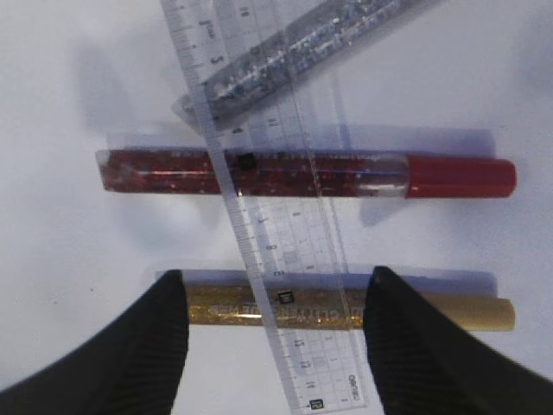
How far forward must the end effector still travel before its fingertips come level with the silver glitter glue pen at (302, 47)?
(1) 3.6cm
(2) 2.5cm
(2) 2.5cm
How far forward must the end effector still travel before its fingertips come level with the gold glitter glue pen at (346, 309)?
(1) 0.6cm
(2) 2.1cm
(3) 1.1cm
(2) 2.1cm
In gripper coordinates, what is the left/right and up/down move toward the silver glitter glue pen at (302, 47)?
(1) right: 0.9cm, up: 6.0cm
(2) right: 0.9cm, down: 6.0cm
(1) right: 0.9cm, up: 6.0cm
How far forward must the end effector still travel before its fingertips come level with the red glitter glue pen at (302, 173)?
2.3cm
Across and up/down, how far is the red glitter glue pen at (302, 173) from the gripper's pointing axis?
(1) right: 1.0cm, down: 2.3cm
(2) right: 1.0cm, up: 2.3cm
(2) right: 1.0cm, up: 2.3cm
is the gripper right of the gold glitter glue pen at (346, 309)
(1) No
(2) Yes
(1) No
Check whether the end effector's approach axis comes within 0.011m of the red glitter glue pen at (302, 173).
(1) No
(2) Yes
(1) No
